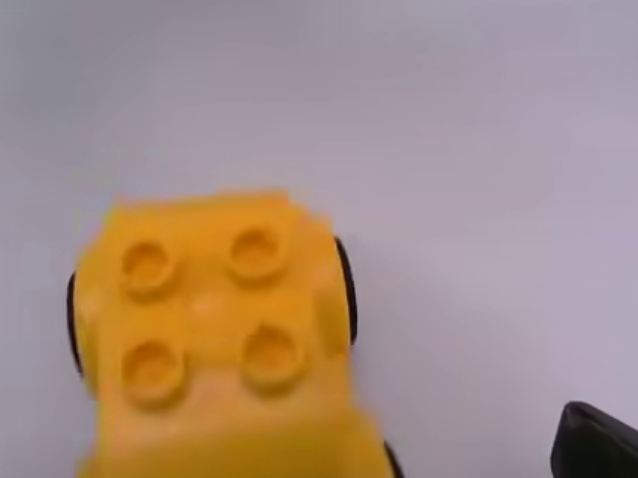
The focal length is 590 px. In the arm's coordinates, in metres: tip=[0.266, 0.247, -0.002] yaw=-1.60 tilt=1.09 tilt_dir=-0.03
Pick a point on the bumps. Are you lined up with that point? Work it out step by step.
Bumps: at (153, 372)
Where the gripper would land if it went straight down: (270, 439)
Offset right in the picture ~ -0.016 m
Offset up in the picture ~ 0.005 m
Picture right, in the arm's axes = (cos(yaw), sin(yaw)) = (cos(-1.60), sin(-1.60)) = (-0.029, -1.000)
Picture up, in the arm's axes = (-sin(yaw), cos(yaw)) = (1.000, -0.029)
Move = offset right * picture right + offset up * picture up = -0.016 * (-0.029, -1.000) + 0.005 * (1.000, -0.029) = (0.005, 0.016) m
Goal = tip + move = (0.266, 0.247) + (0.005, 0.016) = (0.271, 0.263) m
Distance to move = sqrt(0.005**2 + 0.016**2) = 0.017 m
Lined up (within 0.02 m)? 0.017 < 0.02, so yes
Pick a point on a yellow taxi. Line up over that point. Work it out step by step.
Yellow taxi: at (221, 324)
Where the gripper would land if it went straight down: (270, 439)
Offset right in the picture ~ -0.006 m
Offset up in the picture ~ 0.011 m
Picture right, in the arm's axes = (cos(yaw), sin(yaw)) = (cos(-1.60), sin(-1.60)) = (-0.029, -1.000)
Picture up, in the arm's axes = (-sin(yaw), cos(yaw)) = (1.000, -0.029)
Move = offset right * picture right + offset up * picture up = -0.006 * (-0.029, -1.000) + 0.011 * (1.000, -0.029) = (0.011, 0.006) m
Goal = tip + move = (0.266, 0.247) + (0.011, 0.006) = (0.277, 0.253) m
Distance to move = sqrt(0.011**2 + 0.006**2) = 0.013 m
Lined up to begin with (within 0.02 m)? 0.013 < 0.02, so yes
